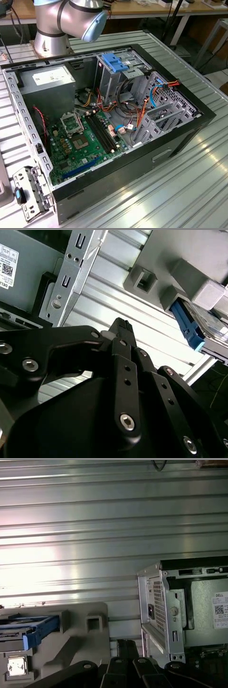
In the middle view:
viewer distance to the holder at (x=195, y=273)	9 in
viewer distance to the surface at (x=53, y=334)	4 in
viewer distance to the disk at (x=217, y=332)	10 in
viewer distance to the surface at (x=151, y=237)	12 in
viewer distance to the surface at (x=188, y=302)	13 in
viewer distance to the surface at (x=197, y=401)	4 in
